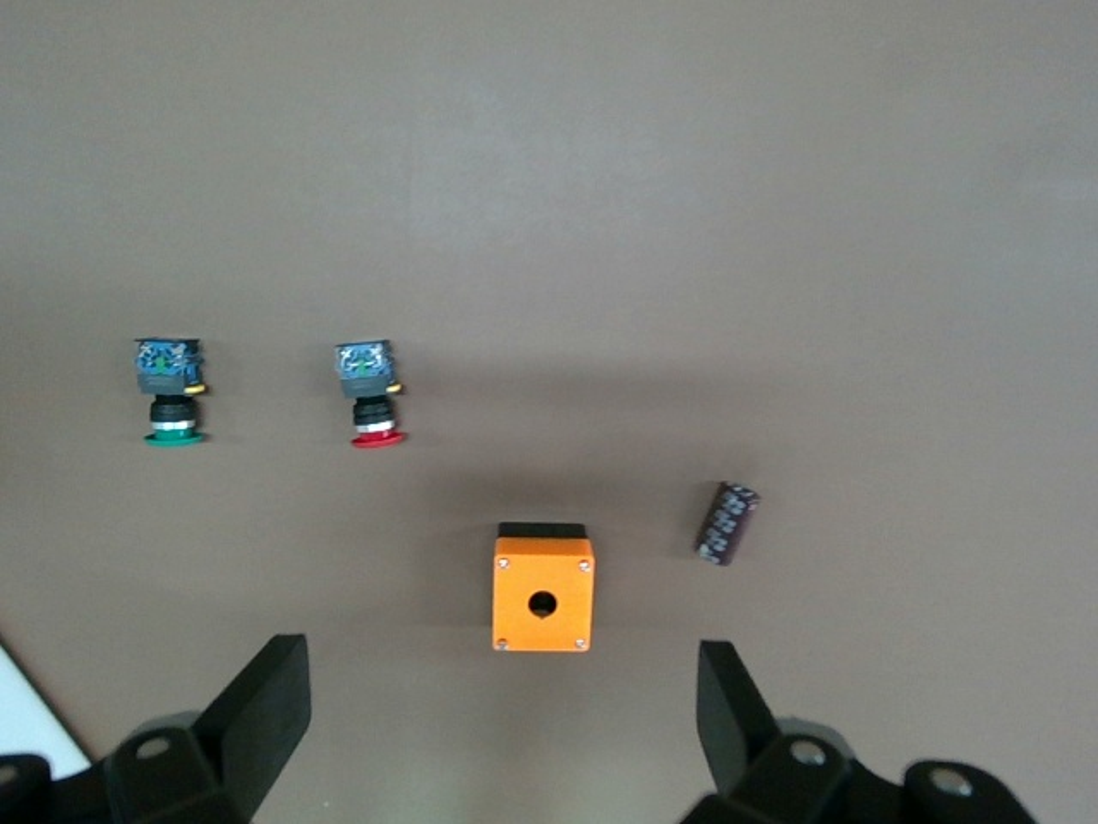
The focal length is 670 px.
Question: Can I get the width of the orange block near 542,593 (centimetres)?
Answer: Approximately 7.2cm

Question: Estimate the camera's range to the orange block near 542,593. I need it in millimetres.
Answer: Approximately 505mm

